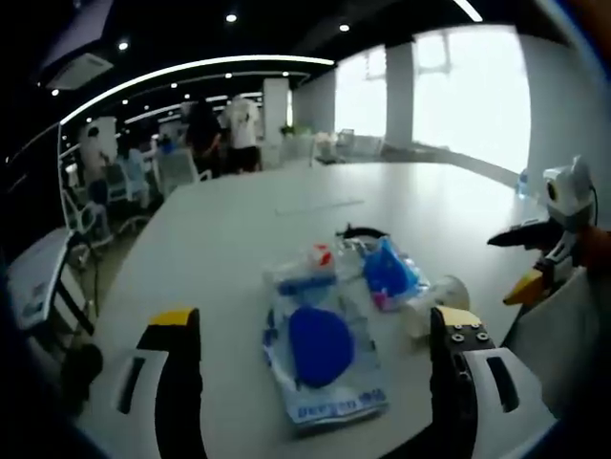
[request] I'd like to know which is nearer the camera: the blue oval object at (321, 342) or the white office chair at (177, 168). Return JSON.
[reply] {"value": "blue oval object"}
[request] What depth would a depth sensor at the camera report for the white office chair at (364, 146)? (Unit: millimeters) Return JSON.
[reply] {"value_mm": 2584}
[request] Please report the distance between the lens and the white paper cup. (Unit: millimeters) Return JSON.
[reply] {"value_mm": 205}
